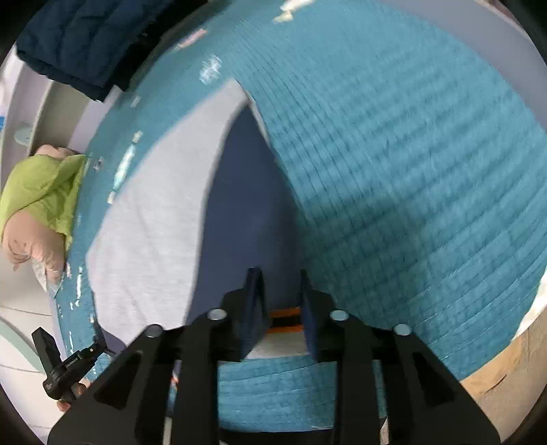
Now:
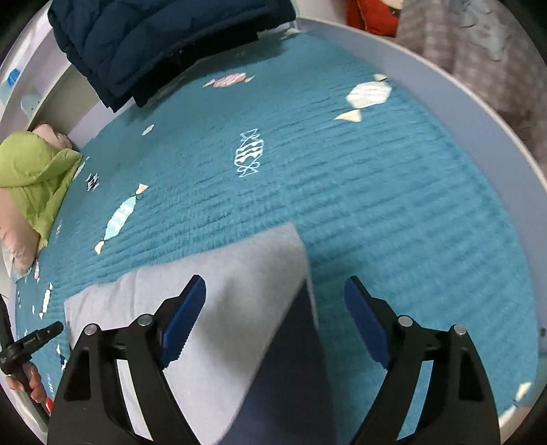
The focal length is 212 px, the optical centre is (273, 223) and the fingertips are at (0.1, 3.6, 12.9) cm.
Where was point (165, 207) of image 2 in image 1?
[156, 133]
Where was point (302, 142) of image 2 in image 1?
[248, 44]
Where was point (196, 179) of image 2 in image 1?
[175, 103]
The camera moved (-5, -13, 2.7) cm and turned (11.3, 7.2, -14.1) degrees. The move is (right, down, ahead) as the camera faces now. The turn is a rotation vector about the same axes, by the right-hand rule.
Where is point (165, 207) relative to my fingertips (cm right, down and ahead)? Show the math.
Match in image 1: (156, 133)
Lens distortion: too large to triangulate
Estimated depth ≈ 29.8 cm
Right of the camera ≈ -16.7 cm
Down from the camera ≈ -2.5 cm
Offset = (right, down, depth) − fingertips = (-16.7, -2.5, 29.8) − (0.1, 3.6, 12.9) = (-16.8, -6.1, 16.9) cm
Would closing now pinch that exact spot? no
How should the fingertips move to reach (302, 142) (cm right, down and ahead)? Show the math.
Match in image 1: (248, 44)
Lens distortion: too large to triangulate
Estimated depth ≈ 27.1 cm
Right of the camera ≈ 4.0 cm
Down from the camera ≈ -10.9 cm
Offset = (right, down, depth) − fingertips = (4.0, -10.9, 27.1) − (0.1, 3.6, 12.9) = (3.9, -14.5, 14.2) cm
Would closing now pinch that exact spot? no
